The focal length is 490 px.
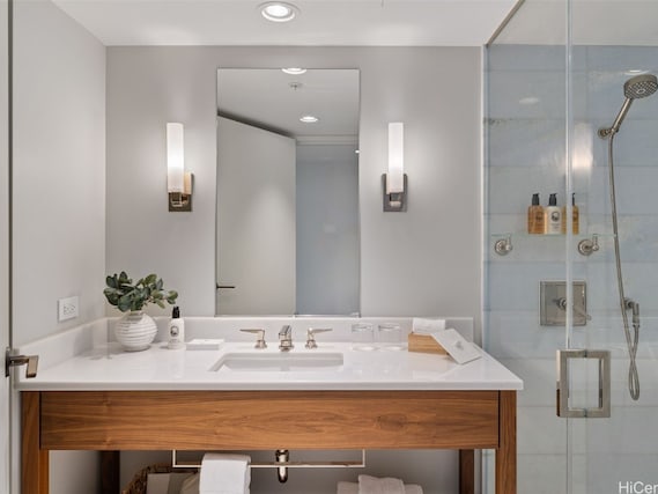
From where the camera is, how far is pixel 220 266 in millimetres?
2134

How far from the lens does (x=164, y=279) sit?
2.13 metres

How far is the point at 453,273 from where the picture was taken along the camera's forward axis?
6.86ft

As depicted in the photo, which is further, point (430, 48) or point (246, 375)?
point (430, 48)

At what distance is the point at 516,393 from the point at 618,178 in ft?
2.43

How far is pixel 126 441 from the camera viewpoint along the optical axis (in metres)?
1.53

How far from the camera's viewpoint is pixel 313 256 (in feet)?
6.92

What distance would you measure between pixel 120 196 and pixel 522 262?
164cm

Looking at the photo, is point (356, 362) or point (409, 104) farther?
point (409, 104)

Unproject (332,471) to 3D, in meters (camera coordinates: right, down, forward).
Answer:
(0.02, 0.96, 2.10)

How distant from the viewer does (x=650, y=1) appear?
3.38 ft

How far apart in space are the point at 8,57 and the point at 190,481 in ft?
5.36

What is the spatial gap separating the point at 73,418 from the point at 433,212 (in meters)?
1.52

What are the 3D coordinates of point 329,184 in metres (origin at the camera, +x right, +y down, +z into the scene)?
(0.00, -0.27, 2.11)

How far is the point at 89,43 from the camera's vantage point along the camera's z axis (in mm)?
1991

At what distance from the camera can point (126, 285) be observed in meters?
1.91

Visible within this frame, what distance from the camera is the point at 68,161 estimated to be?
184cm

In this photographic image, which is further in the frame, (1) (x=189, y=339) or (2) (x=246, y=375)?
(1) (x=189, y=339)

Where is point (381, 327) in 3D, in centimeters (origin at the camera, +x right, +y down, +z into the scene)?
(22, 34, 206)

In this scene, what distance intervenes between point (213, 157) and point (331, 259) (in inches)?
26.5

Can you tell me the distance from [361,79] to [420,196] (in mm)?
562
